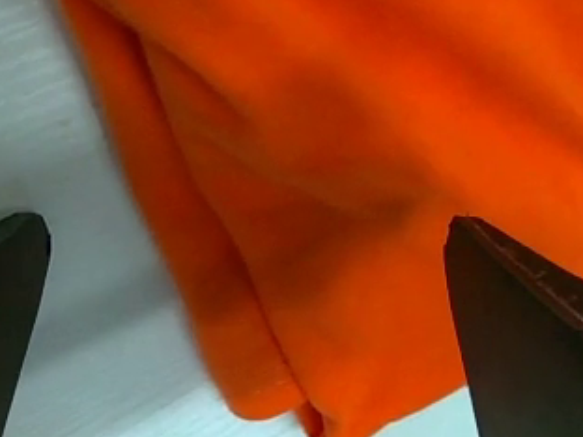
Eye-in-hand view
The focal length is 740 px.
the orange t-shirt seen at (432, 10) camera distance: 5.6 in.
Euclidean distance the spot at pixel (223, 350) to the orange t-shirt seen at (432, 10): 3.9 in.
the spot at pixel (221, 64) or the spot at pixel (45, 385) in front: The spot at pixel (221, 64).
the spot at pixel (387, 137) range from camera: 6.1 in.
